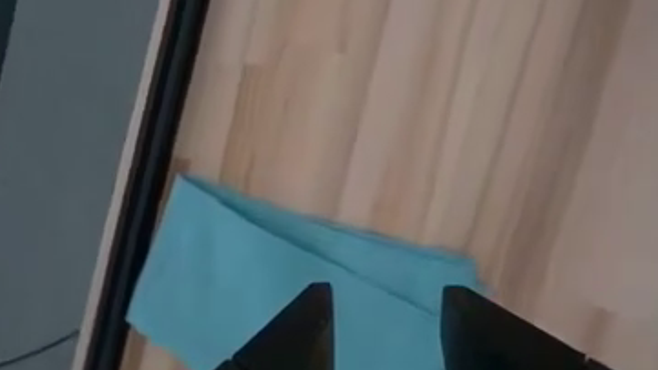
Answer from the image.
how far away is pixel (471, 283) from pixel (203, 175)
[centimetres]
20.4
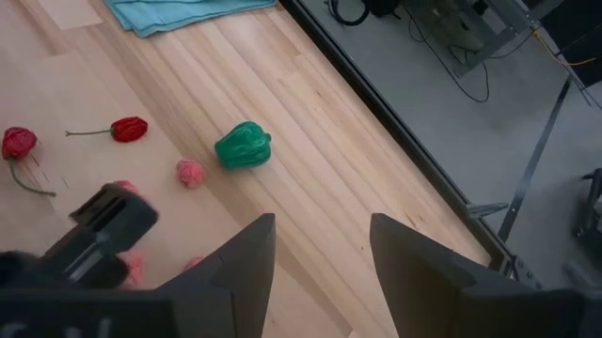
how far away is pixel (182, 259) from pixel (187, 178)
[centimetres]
7.3
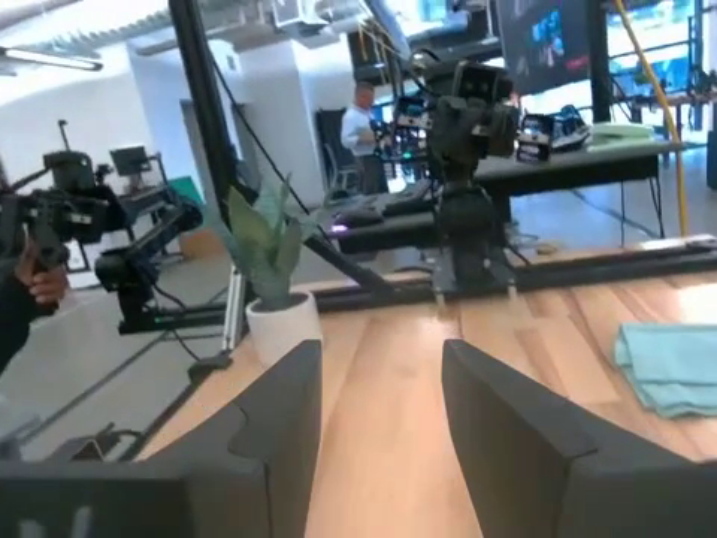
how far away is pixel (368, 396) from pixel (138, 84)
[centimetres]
583.4
